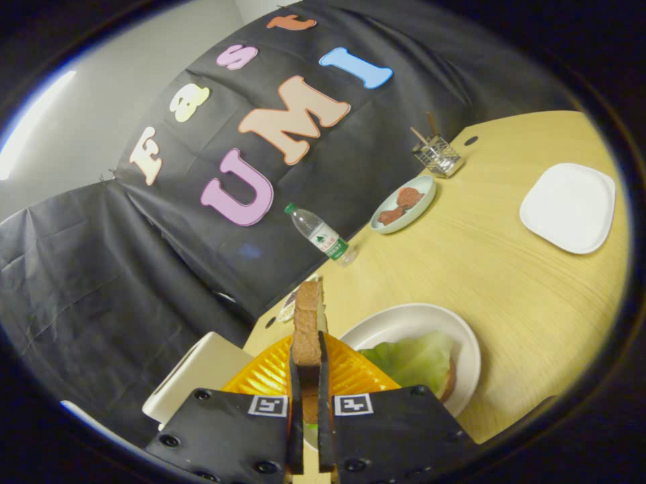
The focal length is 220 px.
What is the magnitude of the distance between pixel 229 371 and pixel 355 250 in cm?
46.8

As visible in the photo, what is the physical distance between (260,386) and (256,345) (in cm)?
61.4

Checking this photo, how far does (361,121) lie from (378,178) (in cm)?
26.8

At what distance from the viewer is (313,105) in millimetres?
698

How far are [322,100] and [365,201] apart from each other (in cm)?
49.9

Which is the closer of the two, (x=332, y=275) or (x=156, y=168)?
(x=332, y=275)

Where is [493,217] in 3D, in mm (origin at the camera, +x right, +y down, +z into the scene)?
(270, -48, 269)

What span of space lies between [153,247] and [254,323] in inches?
25.30

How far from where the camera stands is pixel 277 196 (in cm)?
86.2

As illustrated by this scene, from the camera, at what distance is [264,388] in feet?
0.233

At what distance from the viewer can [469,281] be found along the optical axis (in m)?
0.228

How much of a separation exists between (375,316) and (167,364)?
2.423ft

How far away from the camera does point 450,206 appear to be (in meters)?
0.410

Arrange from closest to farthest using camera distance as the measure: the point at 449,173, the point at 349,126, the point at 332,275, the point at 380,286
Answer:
the point at 380,286 → the point at 449,173 → the point at 332,275 → the point at 349,126

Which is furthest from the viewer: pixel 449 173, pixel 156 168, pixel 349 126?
pixel 156 168

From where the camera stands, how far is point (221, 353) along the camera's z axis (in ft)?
0.785

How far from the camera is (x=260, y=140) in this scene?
770 mm

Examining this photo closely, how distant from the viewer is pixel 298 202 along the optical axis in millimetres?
862

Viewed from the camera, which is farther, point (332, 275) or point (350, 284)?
point (332, 275)

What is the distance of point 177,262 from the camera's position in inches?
34.21

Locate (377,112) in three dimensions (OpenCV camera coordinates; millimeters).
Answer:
(216, -570, 688)

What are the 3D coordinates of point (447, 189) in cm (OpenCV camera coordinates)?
(31.2, -15.2, 47.7)

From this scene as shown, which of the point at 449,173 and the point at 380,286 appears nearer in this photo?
the point at 380,286
